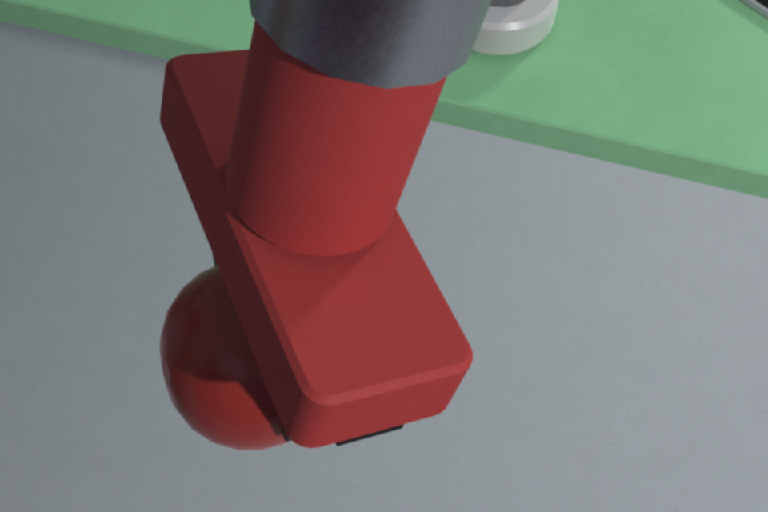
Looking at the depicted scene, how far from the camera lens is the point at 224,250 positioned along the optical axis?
0.297 metres

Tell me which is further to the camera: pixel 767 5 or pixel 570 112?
pixel 767 5

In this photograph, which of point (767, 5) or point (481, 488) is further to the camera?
point (481, 488)

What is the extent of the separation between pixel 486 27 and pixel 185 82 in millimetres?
490

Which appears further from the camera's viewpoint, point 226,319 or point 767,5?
point 767,5

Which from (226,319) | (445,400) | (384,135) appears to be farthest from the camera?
(226,319)

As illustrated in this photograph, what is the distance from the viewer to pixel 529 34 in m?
0.782

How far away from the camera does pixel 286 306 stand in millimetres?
271

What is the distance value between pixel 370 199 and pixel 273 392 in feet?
0.199

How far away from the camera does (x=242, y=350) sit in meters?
0.325

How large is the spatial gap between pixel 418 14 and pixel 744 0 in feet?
2.294

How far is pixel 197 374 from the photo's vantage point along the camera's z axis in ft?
1.080

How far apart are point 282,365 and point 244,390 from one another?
0.210 feet

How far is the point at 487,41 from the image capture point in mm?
781

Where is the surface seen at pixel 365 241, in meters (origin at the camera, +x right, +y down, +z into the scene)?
(-0.005, -0.004, 0.285)

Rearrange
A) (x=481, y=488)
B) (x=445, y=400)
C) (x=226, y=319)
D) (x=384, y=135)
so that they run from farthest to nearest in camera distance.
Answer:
(x=481, y=488), (x=226, y=319), (x=445, y=400), (x=384, y=135)

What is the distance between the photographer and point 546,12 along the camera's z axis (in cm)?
77.8

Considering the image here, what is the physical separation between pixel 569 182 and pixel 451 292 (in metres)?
0.320

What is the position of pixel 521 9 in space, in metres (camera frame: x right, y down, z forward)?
(0.107, -0.192, 0.777)

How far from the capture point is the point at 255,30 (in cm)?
24.7

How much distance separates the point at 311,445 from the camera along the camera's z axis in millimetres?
272

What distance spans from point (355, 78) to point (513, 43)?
580mm

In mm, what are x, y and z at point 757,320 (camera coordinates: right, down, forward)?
(624, 108, 1669)
